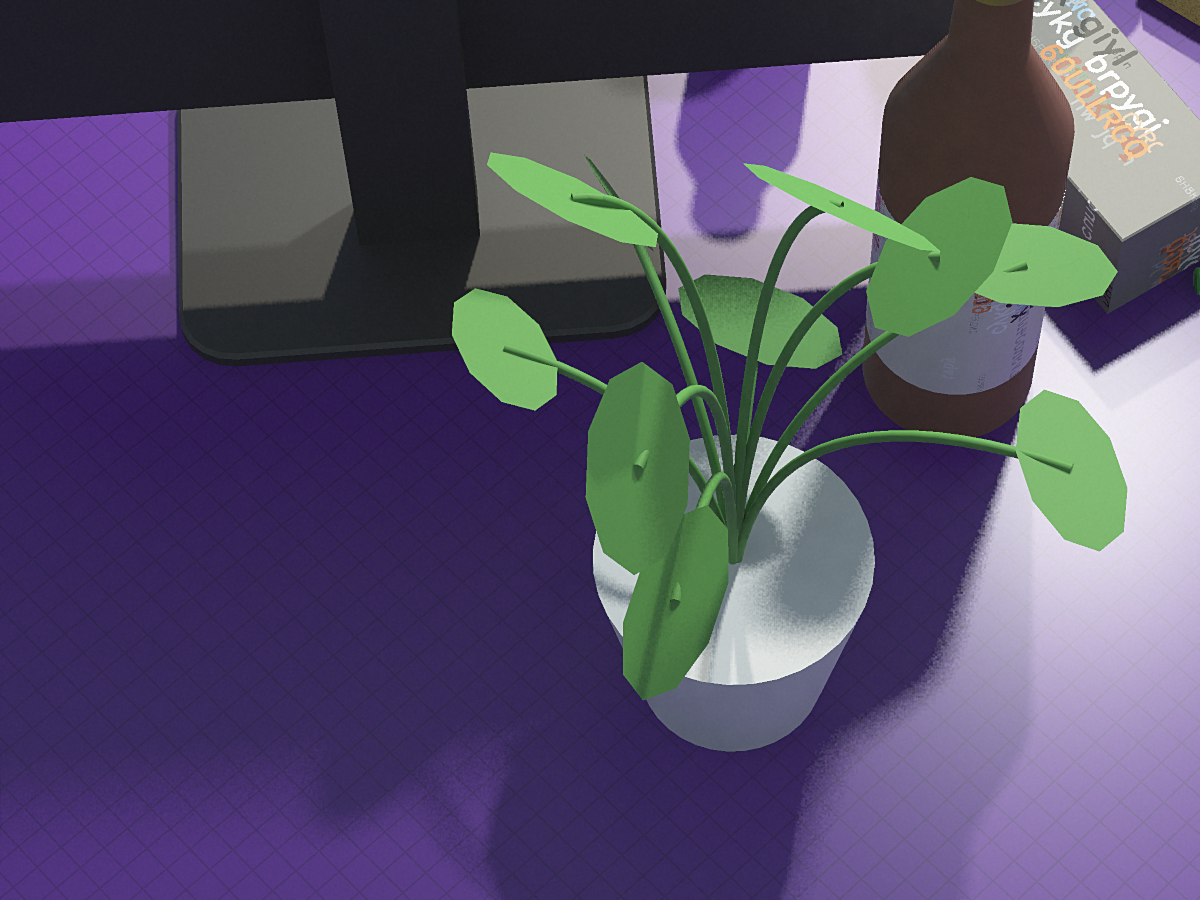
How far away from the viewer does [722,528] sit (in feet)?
3.647

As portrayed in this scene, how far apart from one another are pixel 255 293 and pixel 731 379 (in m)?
0.218

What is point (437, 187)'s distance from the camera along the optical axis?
4.770ft

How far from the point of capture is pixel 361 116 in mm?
1403

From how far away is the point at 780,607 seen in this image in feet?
4.243

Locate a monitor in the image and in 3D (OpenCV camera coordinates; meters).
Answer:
[413, 169], at (-0.082, -0.123, 1.440)

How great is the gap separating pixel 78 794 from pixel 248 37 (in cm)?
32.7

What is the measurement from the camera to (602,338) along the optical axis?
4.825 feet

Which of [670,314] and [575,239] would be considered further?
[575,239]

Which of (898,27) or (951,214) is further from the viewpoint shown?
(898,27)

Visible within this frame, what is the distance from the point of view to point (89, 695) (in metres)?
1.394

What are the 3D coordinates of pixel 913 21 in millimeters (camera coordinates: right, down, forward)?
(135, -185, 1416)

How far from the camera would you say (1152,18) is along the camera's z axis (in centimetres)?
155.3

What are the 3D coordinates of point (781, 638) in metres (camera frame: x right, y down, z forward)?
(0.071, 0.074, 1.286)

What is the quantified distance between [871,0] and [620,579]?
28.4 cm

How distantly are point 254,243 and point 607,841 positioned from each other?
13.04 inches

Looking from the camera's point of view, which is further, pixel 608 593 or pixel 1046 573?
pixel 1046 573

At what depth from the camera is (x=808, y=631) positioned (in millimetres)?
1288
